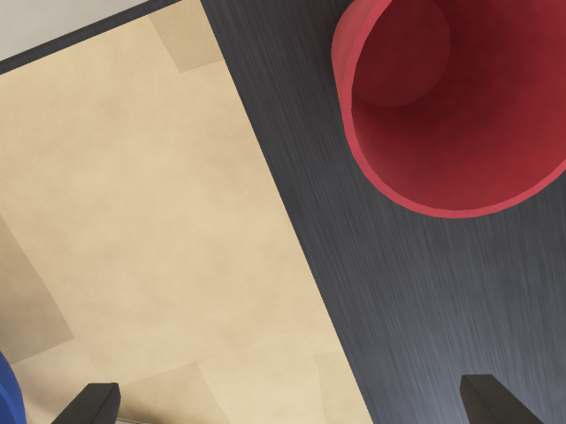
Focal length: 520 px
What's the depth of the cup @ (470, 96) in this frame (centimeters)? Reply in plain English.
The z-distance from the camera to the cup @ (470, 96) is 22.9 centimeters.

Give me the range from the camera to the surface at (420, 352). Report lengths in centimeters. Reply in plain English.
In camera coordinates, the surface at (420, 352) has a depth of 33.3 centimeters.

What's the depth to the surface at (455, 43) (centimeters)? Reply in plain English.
From the viewpoint of this photo, the surface at (455, 43) is 24.5 centimeters away.

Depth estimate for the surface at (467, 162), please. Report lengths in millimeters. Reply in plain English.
The surface at (467, 162) sits 203 millimeters from the camera.

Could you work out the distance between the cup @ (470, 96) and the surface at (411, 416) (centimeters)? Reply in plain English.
The segment joining the cup @ (470, 96) and the surface at (411, 416) has a length of 23.0 centimeters.

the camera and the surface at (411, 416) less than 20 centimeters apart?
nope

